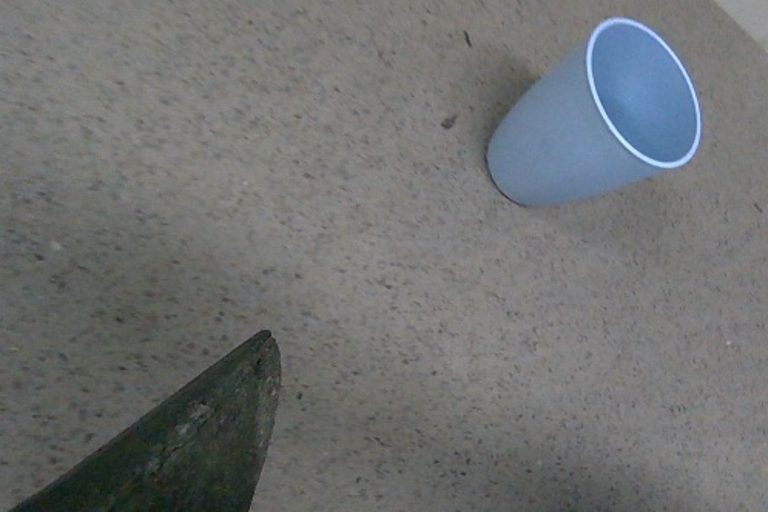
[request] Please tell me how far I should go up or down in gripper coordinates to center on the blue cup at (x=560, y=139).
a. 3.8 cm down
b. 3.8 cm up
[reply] a
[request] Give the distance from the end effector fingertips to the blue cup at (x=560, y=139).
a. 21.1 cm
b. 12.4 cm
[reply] a
